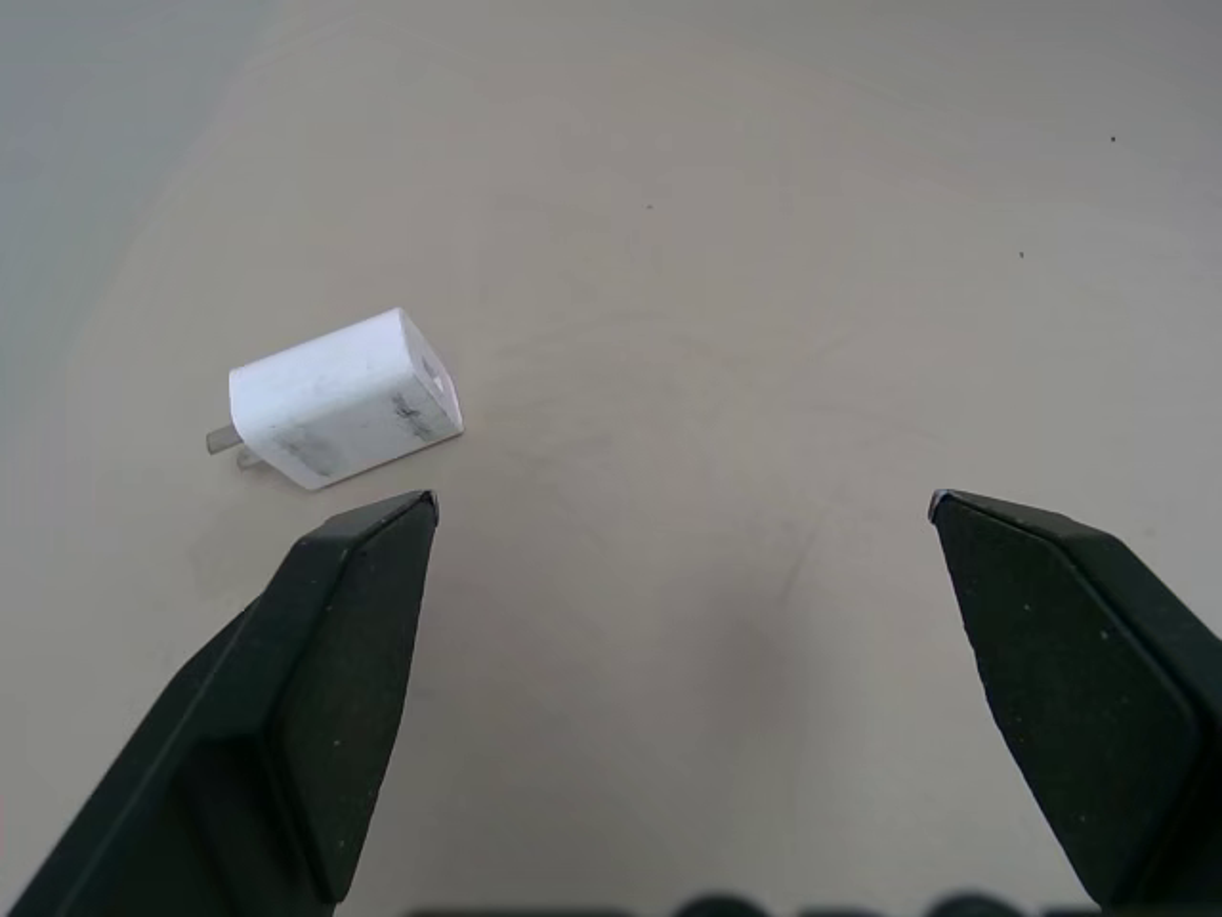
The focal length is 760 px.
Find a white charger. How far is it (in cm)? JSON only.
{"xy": [346, 402], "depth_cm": 14.2}
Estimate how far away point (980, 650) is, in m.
0.09
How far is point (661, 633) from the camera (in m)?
0.14
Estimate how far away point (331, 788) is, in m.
0.07
